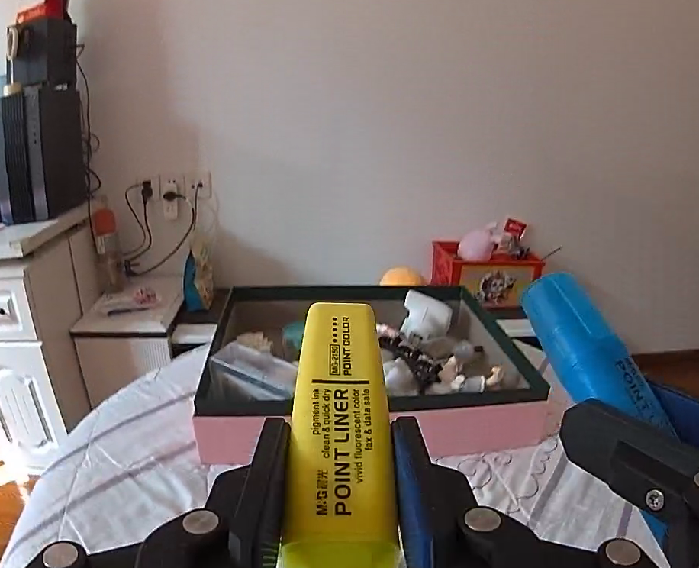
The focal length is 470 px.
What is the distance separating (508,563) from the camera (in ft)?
0.210

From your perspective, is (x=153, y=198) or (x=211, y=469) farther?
(x=153, y=198)

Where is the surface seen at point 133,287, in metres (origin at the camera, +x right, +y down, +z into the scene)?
(-0.666, 0.005, 1.349)

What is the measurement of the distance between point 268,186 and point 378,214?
363 millimetres

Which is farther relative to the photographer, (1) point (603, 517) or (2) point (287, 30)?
(2) point (287, 30)

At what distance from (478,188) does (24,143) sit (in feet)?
4.565

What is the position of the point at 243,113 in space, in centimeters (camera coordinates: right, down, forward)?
(-32.4, -53.0, 136.1)

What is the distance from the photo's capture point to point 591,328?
0.400ft

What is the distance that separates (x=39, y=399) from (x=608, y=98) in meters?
2.092

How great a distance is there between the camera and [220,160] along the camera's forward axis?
139.8 centimetres

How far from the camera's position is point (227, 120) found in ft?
4.467

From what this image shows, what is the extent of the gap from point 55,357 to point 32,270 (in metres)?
0.247

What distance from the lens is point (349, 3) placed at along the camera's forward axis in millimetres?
1289

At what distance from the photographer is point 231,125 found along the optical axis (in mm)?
1368

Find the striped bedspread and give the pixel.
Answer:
(118, 496)

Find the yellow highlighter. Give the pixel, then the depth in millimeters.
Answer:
[343, 458], 100 millimeters

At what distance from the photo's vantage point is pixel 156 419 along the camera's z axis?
37.2cm

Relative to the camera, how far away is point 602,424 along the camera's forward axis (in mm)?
102

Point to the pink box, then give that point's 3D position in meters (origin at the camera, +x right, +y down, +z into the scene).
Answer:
(469, 431), at (0.095, 0.114, 0.346)

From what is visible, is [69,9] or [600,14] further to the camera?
[600,14]
